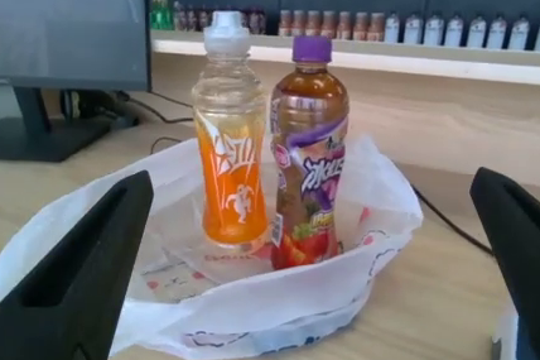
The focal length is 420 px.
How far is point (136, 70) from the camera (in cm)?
64.2
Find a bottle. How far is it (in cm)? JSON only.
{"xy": [309, 96], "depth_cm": 31.5}
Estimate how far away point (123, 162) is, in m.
0.669
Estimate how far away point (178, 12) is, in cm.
218.9
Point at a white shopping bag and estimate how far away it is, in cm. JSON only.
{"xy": [215, 307], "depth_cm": 29.8}
